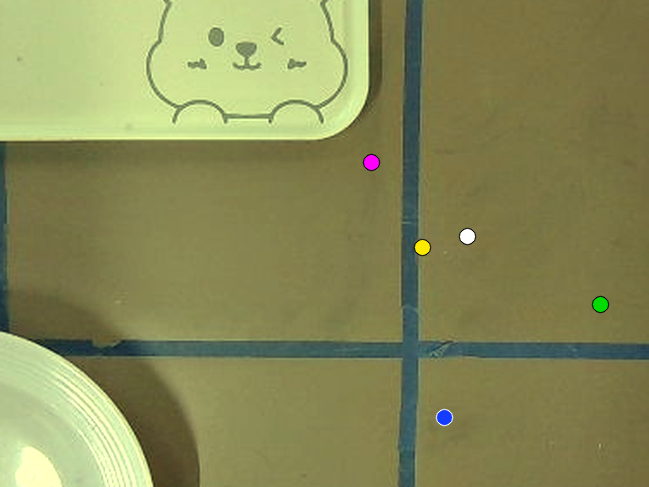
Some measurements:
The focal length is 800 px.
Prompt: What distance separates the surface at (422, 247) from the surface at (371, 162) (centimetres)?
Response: ~5.9 centimeters

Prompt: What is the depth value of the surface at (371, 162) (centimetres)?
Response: ~47.8 centimeters

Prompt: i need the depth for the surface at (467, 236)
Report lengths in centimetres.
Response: ~47.7 centimeters

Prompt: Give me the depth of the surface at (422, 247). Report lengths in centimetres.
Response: ~47.9 centimeters

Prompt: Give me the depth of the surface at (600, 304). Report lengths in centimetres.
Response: ~47.5 centimeters

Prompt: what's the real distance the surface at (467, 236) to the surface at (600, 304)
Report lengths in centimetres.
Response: ~9.1 centimeters

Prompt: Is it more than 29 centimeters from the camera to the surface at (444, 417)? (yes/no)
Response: Yes

